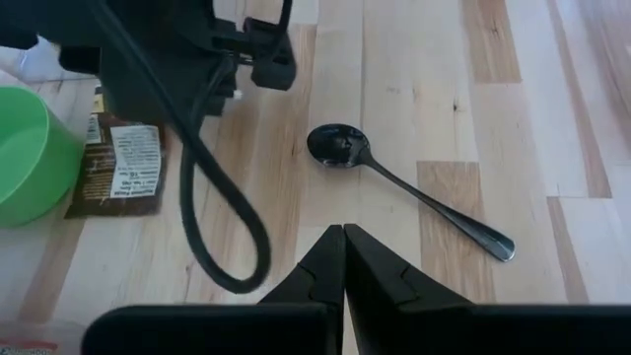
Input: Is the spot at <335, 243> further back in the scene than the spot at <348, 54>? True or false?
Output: False
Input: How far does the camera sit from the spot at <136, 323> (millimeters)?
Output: 35 millimetres
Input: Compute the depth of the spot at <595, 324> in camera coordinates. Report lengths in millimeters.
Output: 35 millimetres
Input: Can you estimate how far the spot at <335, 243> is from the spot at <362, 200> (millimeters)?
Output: 154 millimetres
